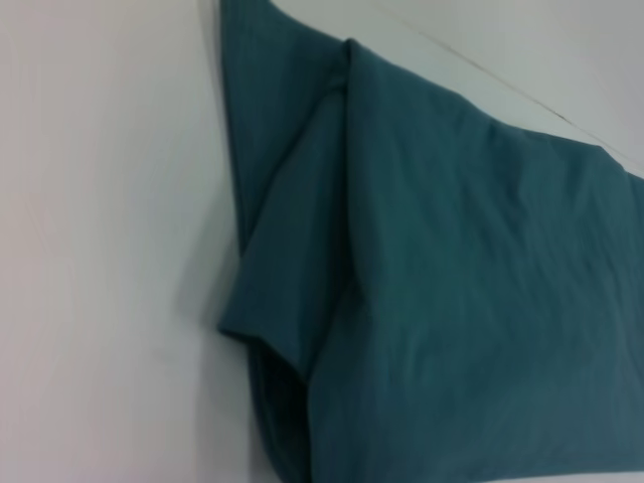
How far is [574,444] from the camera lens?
0.317m

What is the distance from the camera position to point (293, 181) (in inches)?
9.61

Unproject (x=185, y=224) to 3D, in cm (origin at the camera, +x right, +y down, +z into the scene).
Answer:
(-4.7, -0.8, 22.2)

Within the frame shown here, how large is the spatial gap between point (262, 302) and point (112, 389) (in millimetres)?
56

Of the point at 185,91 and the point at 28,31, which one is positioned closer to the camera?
the point at 28,31

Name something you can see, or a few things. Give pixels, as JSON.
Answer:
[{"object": "blue shirt", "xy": [443, 292]}]

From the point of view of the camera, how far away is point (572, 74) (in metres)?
0.557

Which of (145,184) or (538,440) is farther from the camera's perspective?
(538,440)

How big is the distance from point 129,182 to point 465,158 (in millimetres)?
199

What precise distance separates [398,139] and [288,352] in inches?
5.10

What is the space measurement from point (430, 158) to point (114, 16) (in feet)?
0.527

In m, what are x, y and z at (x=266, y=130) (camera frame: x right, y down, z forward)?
(-0.020, -0.048, 0.255)

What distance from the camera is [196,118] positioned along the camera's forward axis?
0.245 m

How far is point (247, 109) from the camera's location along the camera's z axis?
0.257 m

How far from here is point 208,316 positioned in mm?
214

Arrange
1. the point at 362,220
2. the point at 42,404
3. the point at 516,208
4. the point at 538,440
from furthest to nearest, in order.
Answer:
the point at 516,208 > the point at 538,440 > the point at 362,220 > the point at 42,404

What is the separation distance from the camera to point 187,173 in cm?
23.2

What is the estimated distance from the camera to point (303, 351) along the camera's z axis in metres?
0.212
